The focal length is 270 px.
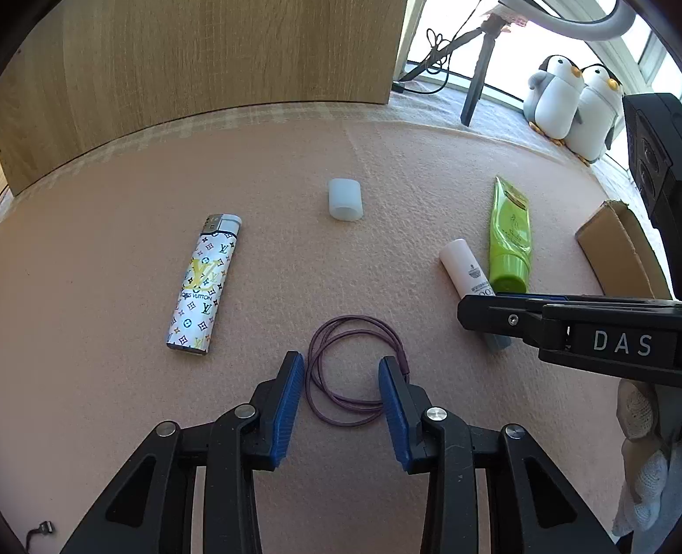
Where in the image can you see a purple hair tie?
(357, 318)

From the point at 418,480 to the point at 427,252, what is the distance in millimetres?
137

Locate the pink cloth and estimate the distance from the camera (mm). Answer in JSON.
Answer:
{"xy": [296, 167], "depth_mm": 192}

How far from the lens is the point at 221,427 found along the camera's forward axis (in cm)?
6.4

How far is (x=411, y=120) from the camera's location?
0.27m

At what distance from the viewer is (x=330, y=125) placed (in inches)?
9.13

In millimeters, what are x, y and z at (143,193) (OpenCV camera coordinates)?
(-154, -68, 163)

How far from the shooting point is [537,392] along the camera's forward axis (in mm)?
133

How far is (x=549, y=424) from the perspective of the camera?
12.3cm

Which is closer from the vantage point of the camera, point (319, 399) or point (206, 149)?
point (319, 399)

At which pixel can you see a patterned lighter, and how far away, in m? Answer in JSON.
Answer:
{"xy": [203, 285], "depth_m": 0.125}

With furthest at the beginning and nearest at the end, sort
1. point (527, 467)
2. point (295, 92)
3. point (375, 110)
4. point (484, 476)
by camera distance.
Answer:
point (375, 110)
point (295, 92)
point (484, 476)
point (527, 467)

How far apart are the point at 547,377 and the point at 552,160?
1.313 ft

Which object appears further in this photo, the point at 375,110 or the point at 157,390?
the point at 375,110

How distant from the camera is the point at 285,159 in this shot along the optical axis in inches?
7.73

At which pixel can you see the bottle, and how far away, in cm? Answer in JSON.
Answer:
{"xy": [464, 264], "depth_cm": 15.4}

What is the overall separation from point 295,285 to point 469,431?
110 millimetres

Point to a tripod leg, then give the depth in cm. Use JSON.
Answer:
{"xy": [475, 87], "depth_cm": 26.7}

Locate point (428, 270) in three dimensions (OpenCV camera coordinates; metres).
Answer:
(0.055, -0.004, 0.164)

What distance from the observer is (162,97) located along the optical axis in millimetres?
190

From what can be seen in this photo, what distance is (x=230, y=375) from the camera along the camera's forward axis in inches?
4.59

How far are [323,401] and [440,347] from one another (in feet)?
0.23

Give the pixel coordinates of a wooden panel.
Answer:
[209, 57]
